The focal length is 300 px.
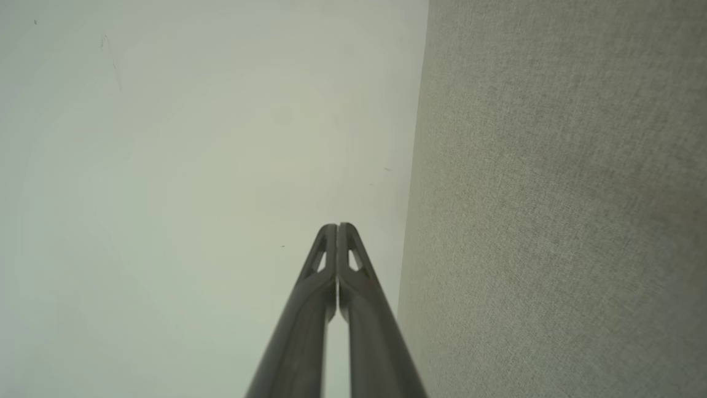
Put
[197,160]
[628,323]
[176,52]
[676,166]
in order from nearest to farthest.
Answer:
[676,166]
[628,323]
[176,52]
[197,160]

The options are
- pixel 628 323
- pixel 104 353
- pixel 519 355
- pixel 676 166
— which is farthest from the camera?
pixel 104 353

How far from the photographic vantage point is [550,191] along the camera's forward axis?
183mm

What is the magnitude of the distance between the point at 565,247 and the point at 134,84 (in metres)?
0.666

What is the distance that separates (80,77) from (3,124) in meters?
0.170

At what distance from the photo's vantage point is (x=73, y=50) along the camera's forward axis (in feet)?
1.597

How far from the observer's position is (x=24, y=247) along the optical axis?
588 millimetres

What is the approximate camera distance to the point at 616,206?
142 millimetres

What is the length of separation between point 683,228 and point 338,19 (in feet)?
1.684

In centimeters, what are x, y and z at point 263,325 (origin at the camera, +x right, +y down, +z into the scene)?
(-23.2, 32.5, 76.7)

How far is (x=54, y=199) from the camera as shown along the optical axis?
601mm

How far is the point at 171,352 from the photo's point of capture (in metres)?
0.729

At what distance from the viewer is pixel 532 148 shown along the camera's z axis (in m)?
0.195

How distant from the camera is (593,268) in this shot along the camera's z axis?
6.07 inches

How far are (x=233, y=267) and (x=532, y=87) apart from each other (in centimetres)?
69.3

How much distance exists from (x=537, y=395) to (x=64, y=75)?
781mm

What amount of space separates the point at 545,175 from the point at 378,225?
0.508 m

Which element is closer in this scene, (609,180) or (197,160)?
(609,180)

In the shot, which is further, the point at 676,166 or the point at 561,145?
the point at 561,145

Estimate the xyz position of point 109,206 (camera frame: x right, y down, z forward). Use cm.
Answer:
(-52.1, 1.6, 62.4)

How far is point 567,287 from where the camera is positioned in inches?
6.74

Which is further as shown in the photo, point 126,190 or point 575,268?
point 126,190

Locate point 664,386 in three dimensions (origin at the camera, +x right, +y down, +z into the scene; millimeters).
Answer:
(131, 79, 122)
